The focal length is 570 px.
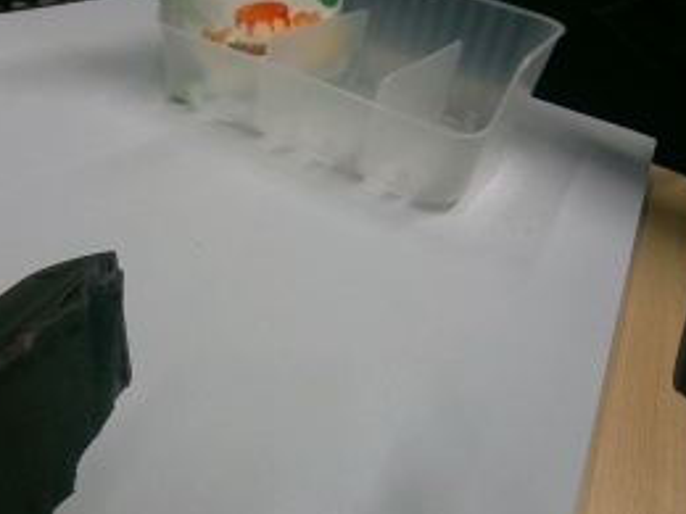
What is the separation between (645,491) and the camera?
0.730 ft

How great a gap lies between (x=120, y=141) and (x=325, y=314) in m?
0.176

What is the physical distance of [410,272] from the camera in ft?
0.925

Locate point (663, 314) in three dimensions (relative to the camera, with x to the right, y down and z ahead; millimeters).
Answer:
(180, 33, 317)

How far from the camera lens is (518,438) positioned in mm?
212

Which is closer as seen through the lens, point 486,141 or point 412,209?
point 486,141

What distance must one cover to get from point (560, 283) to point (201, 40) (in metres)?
0.248

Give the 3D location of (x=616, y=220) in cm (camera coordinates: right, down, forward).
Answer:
(17.4, -2.3, 36.2)

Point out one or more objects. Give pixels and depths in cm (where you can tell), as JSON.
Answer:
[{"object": "pouch", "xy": [259, 9], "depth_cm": 37.5}, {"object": "bin", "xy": [410, 101]}]

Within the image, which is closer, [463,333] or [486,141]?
[463,333]

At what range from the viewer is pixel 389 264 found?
0.933 feet

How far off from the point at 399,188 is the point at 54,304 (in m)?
0.271

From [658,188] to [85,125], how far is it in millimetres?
420

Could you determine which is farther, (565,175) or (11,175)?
(565,175)

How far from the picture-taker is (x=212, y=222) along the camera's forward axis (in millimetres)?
287

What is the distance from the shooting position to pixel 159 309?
233 mm

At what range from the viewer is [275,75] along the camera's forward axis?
0.329 meters

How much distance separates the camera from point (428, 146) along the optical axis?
11.97 inches
